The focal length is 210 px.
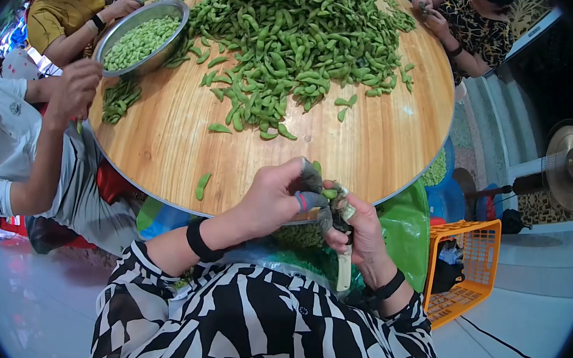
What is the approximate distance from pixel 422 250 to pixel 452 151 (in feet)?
2.218

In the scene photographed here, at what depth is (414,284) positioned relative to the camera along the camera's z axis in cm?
42.5

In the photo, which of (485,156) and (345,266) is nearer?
(345,266)

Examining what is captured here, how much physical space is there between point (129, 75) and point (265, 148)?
1.155ft

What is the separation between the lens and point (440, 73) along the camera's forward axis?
454 mm

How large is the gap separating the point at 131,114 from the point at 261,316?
433mm

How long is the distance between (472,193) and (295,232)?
139.3cm

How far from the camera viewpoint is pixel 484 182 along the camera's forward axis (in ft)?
3.696

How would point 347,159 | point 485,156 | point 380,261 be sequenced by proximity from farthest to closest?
point 485,156 → point 347,159 → point 380,261

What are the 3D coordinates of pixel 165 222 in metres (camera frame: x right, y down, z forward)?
(-0.294, 0.106, 0.448)

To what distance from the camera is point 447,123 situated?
0.427 meters

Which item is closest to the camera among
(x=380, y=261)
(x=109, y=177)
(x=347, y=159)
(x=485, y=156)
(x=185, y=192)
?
(x=380, y=261)

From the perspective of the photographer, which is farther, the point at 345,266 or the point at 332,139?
the point at 332,139

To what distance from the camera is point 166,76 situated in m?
0.364

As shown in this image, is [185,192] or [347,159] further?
[347,159]

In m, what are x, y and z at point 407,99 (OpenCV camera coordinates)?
(0.285, -0.186, 0.417)

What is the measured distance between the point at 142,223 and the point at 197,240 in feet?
1.019

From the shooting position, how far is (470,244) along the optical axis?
60.1 cm

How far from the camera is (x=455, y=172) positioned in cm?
118.2

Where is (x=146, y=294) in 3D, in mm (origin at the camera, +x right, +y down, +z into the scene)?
(-170, 140, 189)

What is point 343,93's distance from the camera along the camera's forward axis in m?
0.397

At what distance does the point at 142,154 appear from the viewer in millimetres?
334

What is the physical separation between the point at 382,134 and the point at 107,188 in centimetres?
92.9
